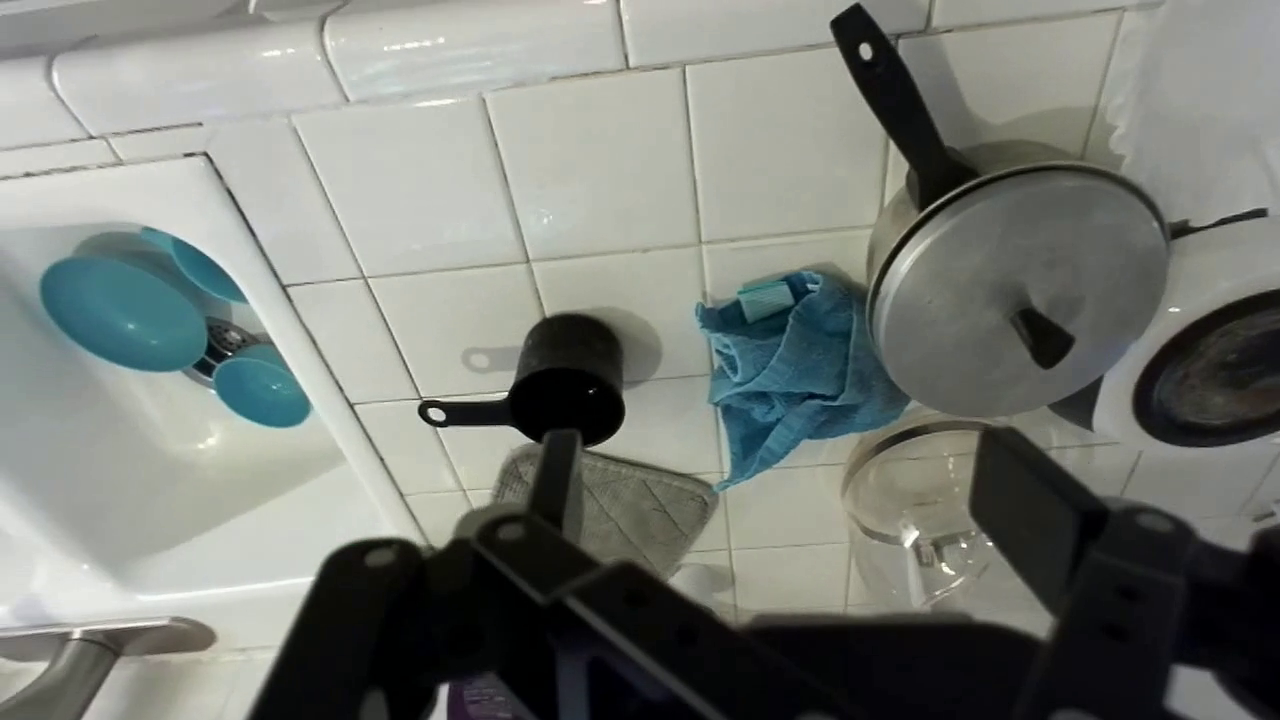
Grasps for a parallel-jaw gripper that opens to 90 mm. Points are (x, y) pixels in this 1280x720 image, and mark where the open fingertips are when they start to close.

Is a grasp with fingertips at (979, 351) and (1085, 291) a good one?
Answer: Yes

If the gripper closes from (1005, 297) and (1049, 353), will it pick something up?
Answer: Yes

